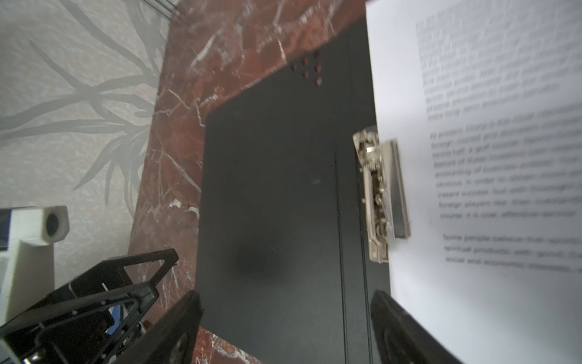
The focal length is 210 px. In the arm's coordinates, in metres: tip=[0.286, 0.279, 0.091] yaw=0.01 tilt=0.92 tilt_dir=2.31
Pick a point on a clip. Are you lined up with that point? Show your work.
Clip: at (381, 192)
Spot straight below the gripper: (359, 264)
Gap right in the picture ~ 0.021 m
Gap up in the picture ~ 0.055 m
Picture right, in the arm's axes = (cos(yaw), sin(yaw)) = (cos(0.01), sin(0.01)) = (1.000, 0.010)
Picture up, in the arm's axes = (-sin(yaw), cos(yaw)) = (-0.010, 1.000)
Move = gap right * picture right + gap up * picture up = 0.021 * (1.000, 0.010) + 0.055 * (-0.010, 1.000) = (0.020, 0.055) m
Goal = tip + move = (0.286, 0.279) + (0.020, 0.055) = (0.306, 0.334) m
Length of the move = sqrt(0.020**2 + 0.055**2) = 0.059 m
Lined up (within 0.02 m)? 0.059 >= 0.02, so no
